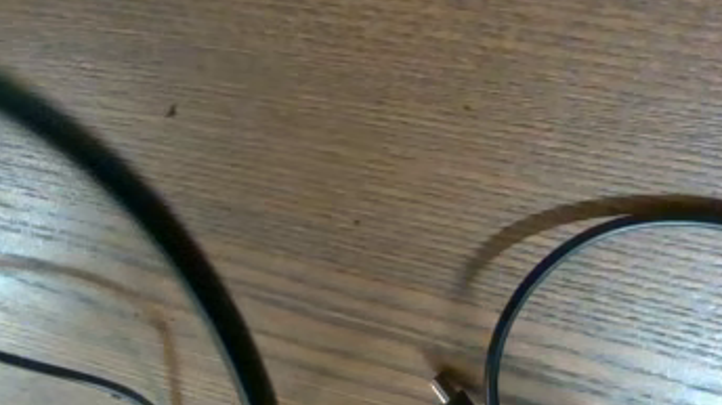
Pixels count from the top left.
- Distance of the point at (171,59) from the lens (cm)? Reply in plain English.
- About 17.2 cm from the camera.
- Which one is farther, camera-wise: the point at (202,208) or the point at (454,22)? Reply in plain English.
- the point at (202,208)
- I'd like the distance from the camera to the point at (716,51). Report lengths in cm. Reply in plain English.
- Estimated at 14.4 cm.
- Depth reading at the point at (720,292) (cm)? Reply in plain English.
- Roughly 16.4 cm.
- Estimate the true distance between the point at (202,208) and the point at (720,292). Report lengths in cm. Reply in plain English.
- It's about 13.1 cm.
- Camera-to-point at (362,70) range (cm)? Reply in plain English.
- 16.2 cm or so.
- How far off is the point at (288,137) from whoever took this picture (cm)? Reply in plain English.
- The camera is 17.4 cm from the point at (288,137).
